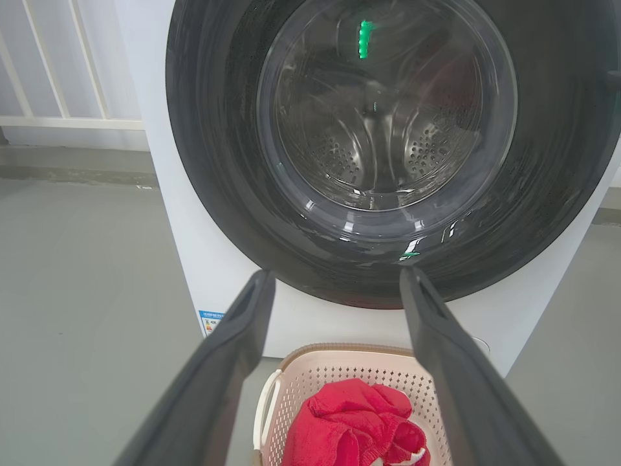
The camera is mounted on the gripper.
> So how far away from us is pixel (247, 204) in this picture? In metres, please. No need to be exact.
0.40
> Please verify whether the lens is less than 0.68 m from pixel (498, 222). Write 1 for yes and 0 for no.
1
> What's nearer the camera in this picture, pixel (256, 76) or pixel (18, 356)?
pixel (256, 76)
